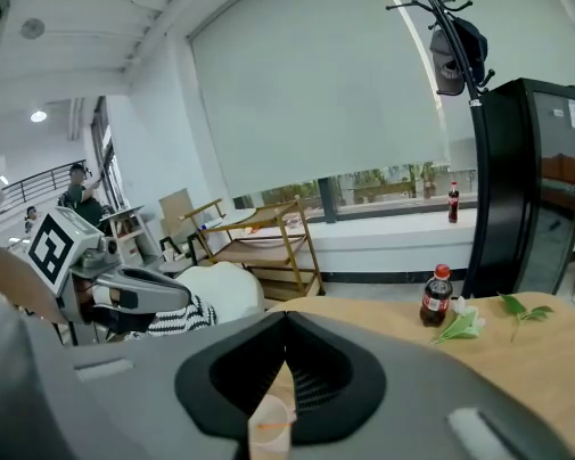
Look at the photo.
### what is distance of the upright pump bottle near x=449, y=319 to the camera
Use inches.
Can't see any upright pump bottle.

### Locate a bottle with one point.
x=436, y=295

